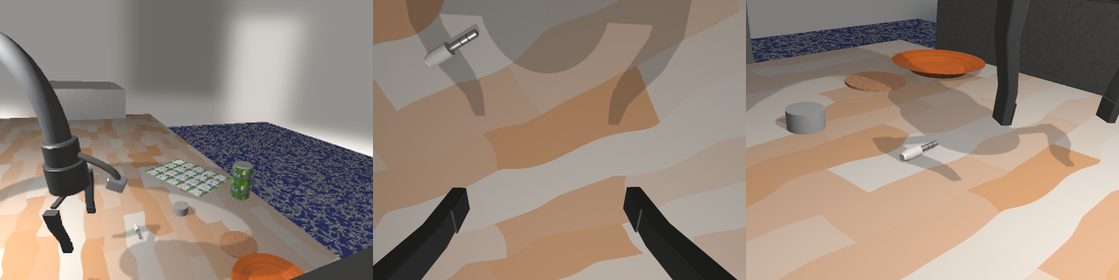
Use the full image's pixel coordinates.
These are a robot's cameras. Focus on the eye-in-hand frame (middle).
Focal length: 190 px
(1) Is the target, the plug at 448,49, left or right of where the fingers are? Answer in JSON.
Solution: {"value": "left"}
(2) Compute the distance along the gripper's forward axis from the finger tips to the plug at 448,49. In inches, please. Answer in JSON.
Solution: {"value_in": 3.2}
